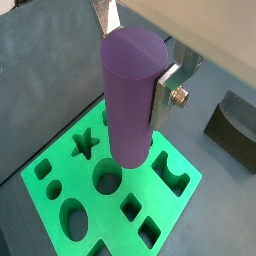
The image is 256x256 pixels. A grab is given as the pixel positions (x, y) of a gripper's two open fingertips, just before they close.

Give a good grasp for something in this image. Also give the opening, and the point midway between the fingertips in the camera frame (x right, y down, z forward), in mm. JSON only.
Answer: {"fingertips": [[222, 125], [230, 116]], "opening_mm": 30, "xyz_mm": [210, -13, 321]}

